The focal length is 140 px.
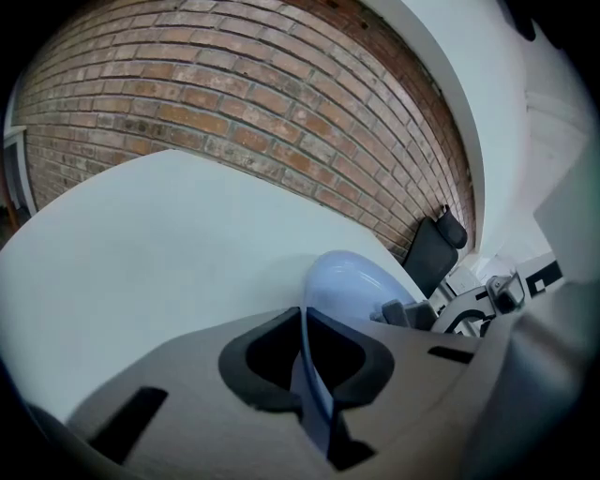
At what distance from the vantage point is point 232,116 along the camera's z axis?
287 mm

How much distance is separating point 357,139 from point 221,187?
42.8 cm

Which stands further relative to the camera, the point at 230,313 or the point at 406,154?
the point at 406,154

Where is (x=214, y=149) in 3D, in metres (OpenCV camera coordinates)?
(-0.243, -0.254, 0.326)

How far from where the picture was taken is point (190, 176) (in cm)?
23.1

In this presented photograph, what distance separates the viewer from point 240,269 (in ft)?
0.487

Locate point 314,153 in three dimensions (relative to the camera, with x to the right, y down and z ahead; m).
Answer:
(0.044, -0.263, 0.393)

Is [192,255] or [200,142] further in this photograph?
[200,142]

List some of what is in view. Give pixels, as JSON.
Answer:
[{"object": "brick wall", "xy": [234, 112]}]

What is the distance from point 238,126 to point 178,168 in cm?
19.7

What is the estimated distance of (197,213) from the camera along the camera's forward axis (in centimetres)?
17.3

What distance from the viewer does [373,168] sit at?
45.3 cm

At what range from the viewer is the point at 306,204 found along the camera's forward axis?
434 mm

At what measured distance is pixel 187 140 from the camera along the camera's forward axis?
0.289 meters

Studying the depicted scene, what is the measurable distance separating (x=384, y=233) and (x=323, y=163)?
49.9 centimetres

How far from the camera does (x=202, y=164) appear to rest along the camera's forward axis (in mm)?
297

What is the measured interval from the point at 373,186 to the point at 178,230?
59.5 centimetres

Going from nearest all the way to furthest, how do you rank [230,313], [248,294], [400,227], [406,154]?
[230,313] < [248,294] < [406,154] < [400,227]
